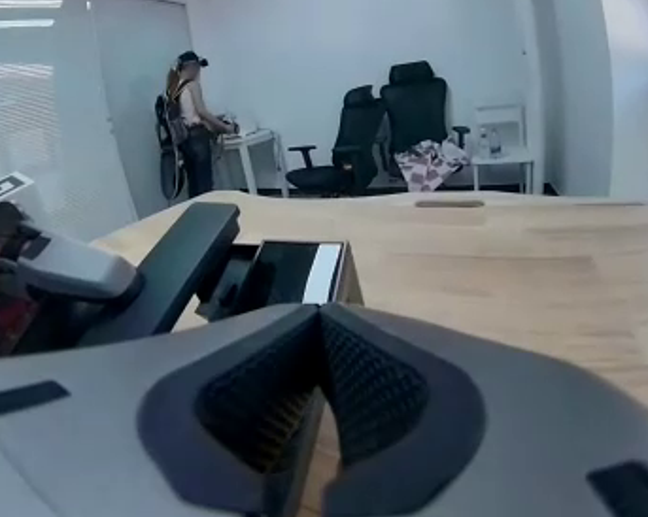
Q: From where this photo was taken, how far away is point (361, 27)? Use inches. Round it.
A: 72 inches.
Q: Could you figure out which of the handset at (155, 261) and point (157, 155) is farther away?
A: Point (157, 155).
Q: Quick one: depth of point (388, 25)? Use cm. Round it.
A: 175 centimetres.
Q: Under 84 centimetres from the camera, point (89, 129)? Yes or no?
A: No.
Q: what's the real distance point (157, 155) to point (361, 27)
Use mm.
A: 2310 millimetres.
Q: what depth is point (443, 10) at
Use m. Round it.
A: 1.53 metres.
